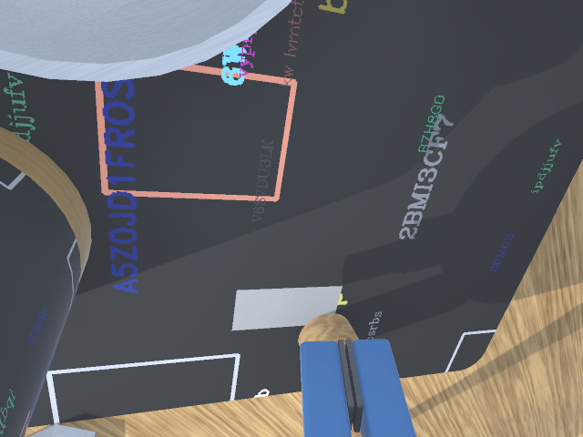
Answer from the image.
<question>From the camera, how far is the surface at (201,63)? I need it in centimetres. Digits only.</question>
<answer>9.6</answer>
<question>Looking at this photo, would you say the surface at (487,363) is nearer to the camera than the surface at (269,269)? (yes/no)</question>
<answer>no</answer>
<question>I'd like to know the distance between the surface at (487,363) and the surface at (276,321). I need it in centimetres. Digits only.</question>
<answer>13.0</answer>
<question>Tell which is farther away: the surface at (112,216) or the surface at (168,332).</question>
<answer>surface at (168,332)</answer>
<question>What depth does the camera see the surface at (276,321) at? I need it in centimetres. Digits only.</question>
<answer>14.3</answer>
